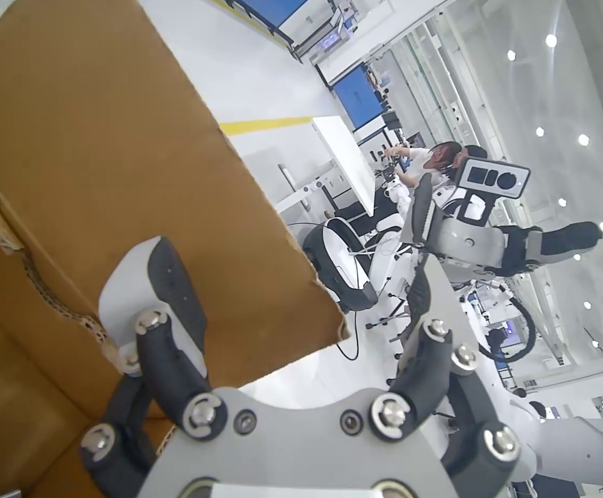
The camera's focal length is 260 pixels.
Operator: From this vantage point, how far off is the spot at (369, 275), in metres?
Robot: 1.913m
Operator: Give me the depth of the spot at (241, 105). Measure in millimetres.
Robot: 2126mm
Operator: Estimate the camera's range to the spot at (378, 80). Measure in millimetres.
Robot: 5696mm
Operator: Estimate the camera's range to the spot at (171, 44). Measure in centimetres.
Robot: 164.0cm
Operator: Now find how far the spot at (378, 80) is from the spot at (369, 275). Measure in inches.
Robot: 225.4in
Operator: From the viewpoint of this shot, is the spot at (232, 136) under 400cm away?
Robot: yes
